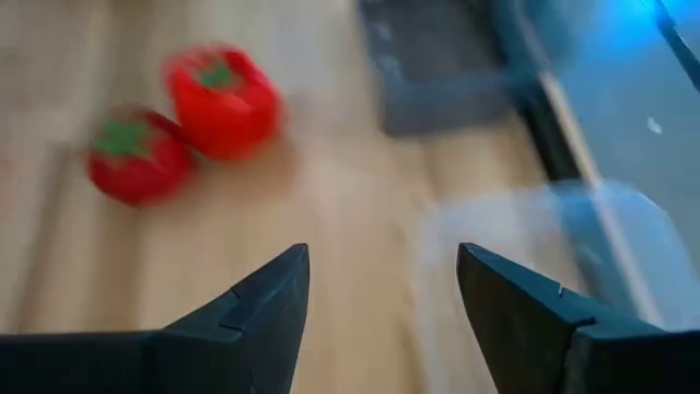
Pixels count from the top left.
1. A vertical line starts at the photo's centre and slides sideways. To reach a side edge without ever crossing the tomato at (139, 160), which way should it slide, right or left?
right
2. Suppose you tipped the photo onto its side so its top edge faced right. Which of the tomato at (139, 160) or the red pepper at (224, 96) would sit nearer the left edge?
the tomato
